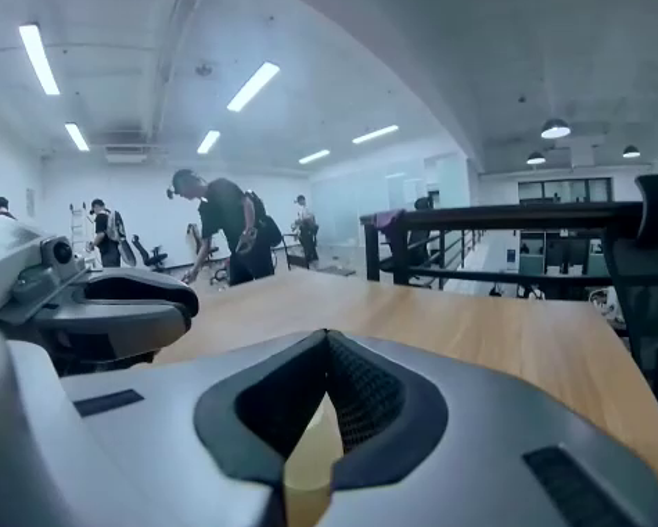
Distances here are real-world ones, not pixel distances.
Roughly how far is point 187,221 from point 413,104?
6.220 m

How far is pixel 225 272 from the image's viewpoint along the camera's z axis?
389.9cm

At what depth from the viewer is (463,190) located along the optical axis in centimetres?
397.2

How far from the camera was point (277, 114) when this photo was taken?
3.752 meters

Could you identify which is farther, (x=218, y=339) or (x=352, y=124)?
(x=352, y=124)

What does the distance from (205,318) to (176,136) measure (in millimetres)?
5428

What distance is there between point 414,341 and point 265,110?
4.816 metres

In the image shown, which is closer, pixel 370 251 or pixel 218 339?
pixel 218 339

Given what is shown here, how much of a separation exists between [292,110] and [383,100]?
1.980 m

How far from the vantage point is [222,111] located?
3276 millimetres

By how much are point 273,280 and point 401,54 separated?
184.1cm

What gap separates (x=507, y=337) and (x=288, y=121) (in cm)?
524.2

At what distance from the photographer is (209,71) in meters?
1.626

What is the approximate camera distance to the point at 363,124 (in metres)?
4.470

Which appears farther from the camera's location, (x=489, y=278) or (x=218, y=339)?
(x=489, y=278)

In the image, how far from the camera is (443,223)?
723mm

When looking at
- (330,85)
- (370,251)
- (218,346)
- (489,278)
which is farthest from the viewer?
(330,85)

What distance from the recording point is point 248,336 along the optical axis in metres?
0.514

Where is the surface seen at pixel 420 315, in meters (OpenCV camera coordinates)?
(0.246, 0.146, 0.541)

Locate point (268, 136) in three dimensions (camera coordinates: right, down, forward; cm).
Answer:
(-160.1, -322.1, 462.0)

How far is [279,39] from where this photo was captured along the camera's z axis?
1.840 m

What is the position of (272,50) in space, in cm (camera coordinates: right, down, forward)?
(-86.0, -304.3, 203.1)

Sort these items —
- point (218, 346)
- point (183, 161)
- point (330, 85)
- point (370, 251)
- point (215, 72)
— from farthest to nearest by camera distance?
1. point (183, 161)
2. point (330, 85)
3. point (215, 72)
4. point (370, 251)
5. point (218, 346)
